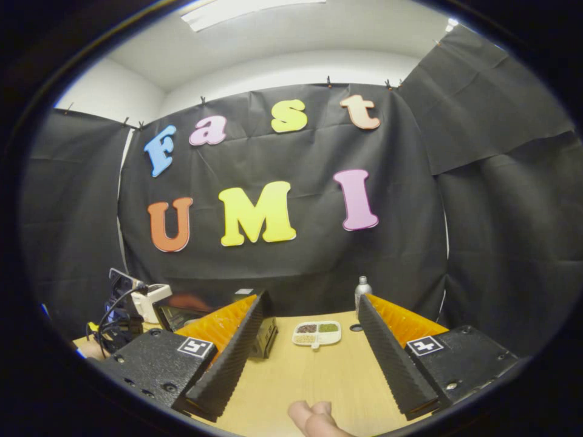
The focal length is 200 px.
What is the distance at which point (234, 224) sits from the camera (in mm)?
873

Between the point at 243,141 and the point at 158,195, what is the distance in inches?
22.68

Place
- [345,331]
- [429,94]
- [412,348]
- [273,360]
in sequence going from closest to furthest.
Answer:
[412,348]
[273,360]
[345,331]
[429,94]

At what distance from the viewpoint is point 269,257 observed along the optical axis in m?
0.845

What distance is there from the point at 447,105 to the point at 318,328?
3.940 ft

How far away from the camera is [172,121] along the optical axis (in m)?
0.948

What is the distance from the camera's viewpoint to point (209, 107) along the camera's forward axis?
97.4 centimetres

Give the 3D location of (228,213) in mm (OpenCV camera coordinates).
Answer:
(-296, -25, 881)

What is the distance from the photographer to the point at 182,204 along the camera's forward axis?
910 millimetres

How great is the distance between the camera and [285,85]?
3.122ft

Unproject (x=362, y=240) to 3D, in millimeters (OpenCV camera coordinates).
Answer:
(309, 109, 806)

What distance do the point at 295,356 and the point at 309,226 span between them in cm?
58.6

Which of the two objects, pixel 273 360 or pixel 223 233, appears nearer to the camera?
pixel 273 360

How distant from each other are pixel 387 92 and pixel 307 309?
4.873 ft

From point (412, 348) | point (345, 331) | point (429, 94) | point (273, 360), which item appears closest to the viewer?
point (412, 348)

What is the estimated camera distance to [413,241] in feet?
2.513

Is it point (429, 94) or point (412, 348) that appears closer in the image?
point (412, 348)

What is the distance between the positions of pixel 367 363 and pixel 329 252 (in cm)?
54.5

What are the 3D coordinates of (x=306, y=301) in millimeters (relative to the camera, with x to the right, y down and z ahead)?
(64, 424, 804)

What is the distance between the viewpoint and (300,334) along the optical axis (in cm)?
54.3

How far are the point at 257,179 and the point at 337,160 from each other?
15.13 inches

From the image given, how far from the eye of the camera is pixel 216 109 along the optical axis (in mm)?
966

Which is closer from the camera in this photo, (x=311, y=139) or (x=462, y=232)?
(x=462, y=232)
